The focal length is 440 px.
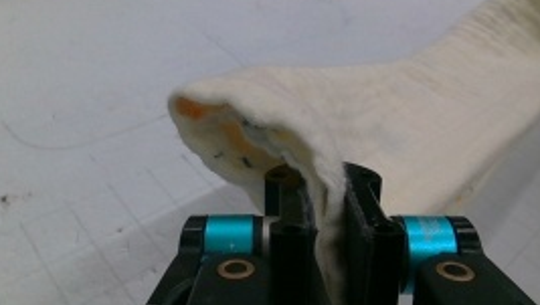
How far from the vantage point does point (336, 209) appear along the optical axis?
0.308 feet

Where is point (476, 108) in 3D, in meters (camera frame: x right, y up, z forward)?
(0.097, 0.021, 0.206)

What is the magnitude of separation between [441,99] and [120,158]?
6.21 inches

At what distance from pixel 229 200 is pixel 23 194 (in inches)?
3.58

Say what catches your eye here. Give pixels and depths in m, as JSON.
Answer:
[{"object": "cloth", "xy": [411, 120], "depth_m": 0.194}]

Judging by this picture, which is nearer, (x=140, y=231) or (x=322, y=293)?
(x=322, y=293)

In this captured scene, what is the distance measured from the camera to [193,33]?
31.8 cm

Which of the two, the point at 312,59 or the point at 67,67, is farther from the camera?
the point at 312,59

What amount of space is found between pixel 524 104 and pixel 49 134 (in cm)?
23.6

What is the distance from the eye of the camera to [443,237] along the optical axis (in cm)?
7.9

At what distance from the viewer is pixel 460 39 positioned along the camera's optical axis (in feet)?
0.801

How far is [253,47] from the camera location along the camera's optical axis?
12.44 inches

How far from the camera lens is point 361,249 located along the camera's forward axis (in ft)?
0.264

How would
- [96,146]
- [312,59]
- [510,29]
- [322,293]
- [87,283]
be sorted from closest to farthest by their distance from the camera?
[322,293], [87,283], [96,146], [510,29], [312,59]

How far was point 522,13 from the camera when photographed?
0.837ft

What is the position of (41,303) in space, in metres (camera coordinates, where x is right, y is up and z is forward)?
(-0.084, -0.056, 0.158)

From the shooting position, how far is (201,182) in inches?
8.40

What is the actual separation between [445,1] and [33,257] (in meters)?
0.425
